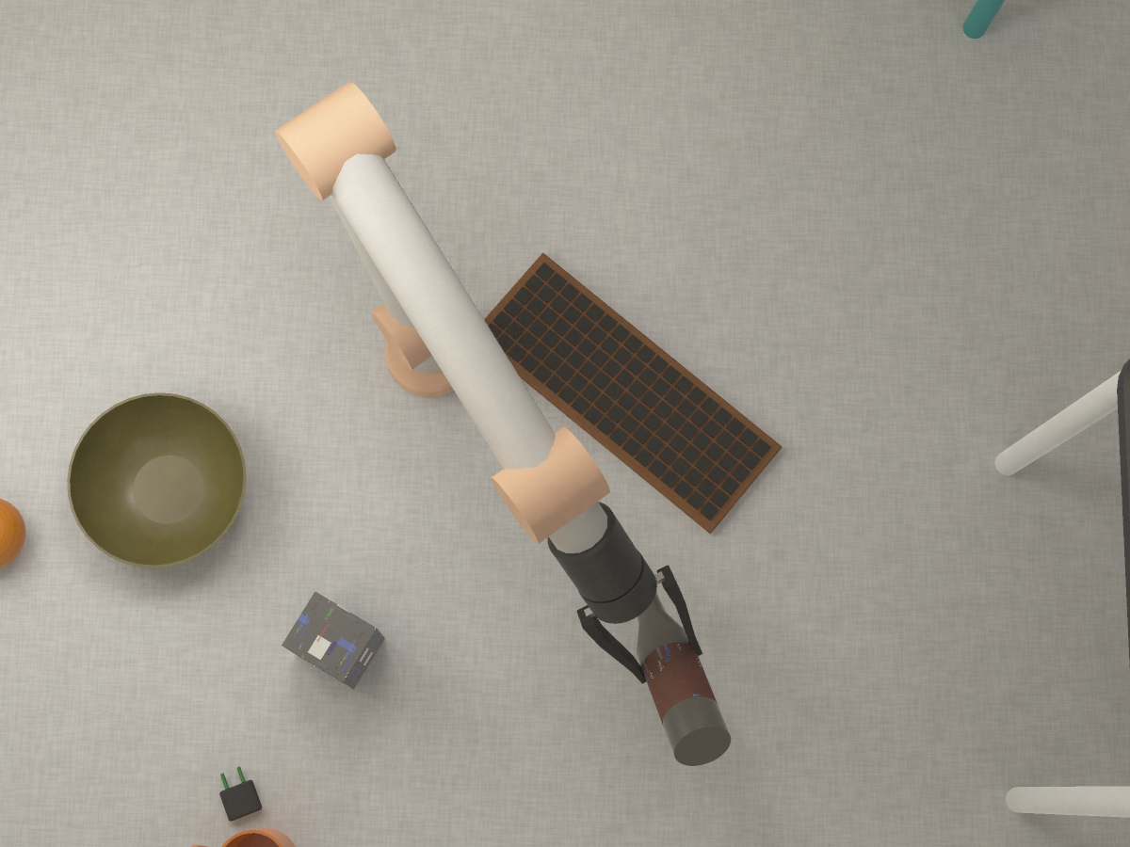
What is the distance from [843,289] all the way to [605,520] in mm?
550

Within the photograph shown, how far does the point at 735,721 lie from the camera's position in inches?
78.12

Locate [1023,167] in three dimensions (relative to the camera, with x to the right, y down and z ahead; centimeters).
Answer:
(54.8, -30.6, 212.7)

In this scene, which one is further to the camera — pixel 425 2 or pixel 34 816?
pixel 425 2

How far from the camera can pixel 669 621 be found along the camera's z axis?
1.884m

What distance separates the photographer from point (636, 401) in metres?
2.037

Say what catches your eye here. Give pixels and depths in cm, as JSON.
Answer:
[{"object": "keyboard", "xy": [629, 393], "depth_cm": 204.2}, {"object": "box", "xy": [333, 640], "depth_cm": 186.4}]

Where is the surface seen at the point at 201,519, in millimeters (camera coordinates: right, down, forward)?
(-409, 108, 2004)

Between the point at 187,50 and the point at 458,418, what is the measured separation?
1.818ft

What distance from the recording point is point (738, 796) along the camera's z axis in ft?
6.455

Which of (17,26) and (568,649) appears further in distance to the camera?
(17,26)

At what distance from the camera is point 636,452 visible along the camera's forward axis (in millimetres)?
2025

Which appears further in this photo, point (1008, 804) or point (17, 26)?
point (17, 26)

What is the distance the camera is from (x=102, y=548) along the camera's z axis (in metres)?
1.932

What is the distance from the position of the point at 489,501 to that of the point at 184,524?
34.4cm

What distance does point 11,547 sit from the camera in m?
1.943

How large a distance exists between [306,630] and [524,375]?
0.394 metres

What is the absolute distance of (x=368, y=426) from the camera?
6.689 ft
